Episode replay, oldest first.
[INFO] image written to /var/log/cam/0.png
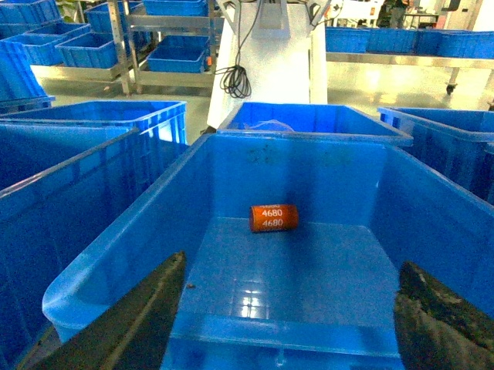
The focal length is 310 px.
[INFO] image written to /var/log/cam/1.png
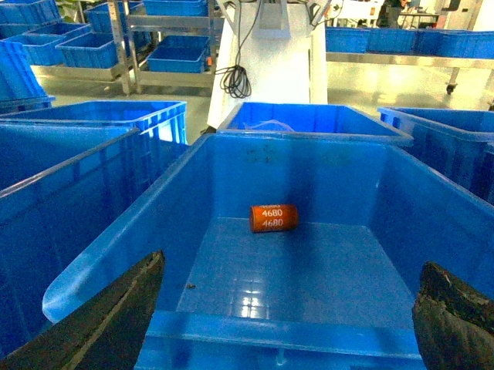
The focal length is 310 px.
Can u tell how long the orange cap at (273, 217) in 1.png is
85 millimeters.
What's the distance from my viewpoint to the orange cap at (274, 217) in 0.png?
527 millimeters.
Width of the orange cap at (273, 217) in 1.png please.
43 millimeters.
